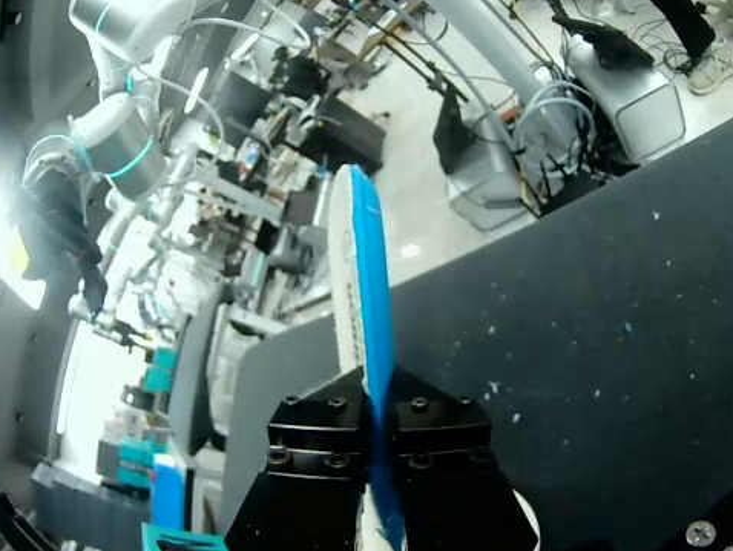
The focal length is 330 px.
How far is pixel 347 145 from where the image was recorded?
76.69 inches

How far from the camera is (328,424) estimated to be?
7.2cm

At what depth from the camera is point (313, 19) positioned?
3.061m

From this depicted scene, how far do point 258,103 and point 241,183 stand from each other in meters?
0.567

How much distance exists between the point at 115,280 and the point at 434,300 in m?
2.096

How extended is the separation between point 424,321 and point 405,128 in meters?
2.081

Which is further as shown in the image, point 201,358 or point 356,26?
point 356,26

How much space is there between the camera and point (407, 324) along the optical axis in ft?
0.867

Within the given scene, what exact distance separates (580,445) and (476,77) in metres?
1.956

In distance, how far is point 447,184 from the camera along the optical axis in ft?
3.142

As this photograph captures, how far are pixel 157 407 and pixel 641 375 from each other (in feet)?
17.112

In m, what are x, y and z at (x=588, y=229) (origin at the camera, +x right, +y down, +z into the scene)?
(0.133, -0.026, 0.161)

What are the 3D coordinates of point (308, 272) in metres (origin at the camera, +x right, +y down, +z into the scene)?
(-0.392, -0.019, 2.193)

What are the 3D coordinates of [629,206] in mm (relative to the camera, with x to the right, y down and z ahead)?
(153, -38, 140)

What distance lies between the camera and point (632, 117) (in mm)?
530

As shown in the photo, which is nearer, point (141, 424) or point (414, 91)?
point (414, 91)

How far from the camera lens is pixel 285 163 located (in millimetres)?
2859

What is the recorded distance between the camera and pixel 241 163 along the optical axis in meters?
2.148

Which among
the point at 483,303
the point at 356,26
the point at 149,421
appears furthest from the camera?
the point at 149,421

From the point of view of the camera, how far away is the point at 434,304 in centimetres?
24.9

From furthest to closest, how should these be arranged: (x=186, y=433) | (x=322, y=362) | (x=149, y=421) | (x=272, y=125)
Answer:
(x=149, y=421) → (x=272, y=125) → (x=186, y=433) → (x=322, y=362)

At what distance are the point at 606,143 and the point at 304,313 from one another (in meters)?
1.986

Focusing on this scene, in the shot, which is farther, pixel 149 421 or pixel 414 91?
pixel 149 421
